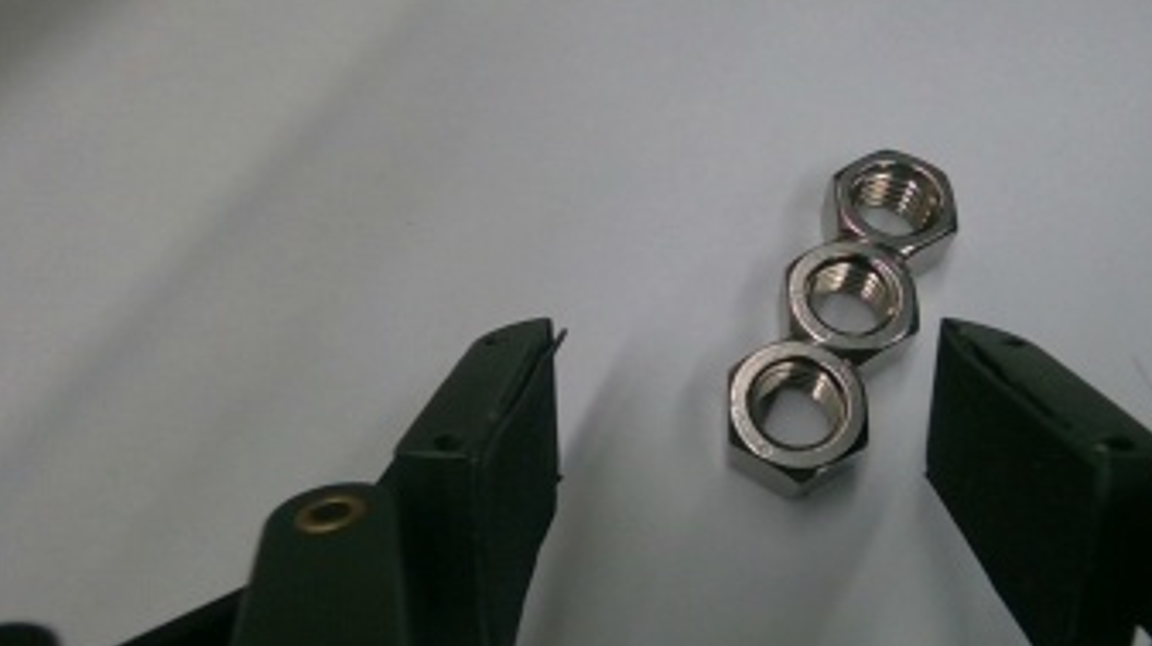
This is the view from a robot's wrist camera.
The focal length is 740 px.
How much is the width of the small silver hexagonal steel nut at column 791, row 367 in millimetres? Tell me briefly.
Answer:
Maybe 20mm.
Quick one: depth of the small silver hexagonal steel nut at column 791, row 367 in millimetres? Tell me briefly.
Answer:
The depth is 118mm.
